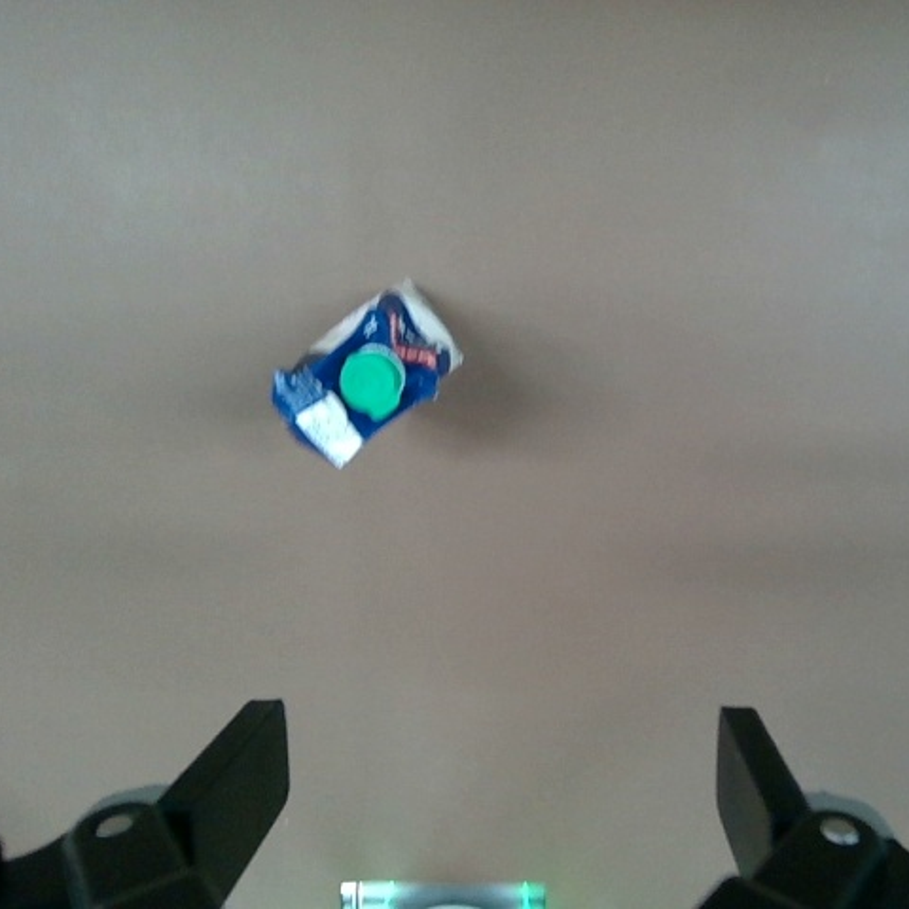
The axial distance from the jaws to the green cap located at (x=374, y=374) is 24cm.
For alignment with the green cap located at (x=374, y=374), the direction of travel is left.
The gripper, to aim squarely at the green cap located at (x=374, y=374), must move in the image up.
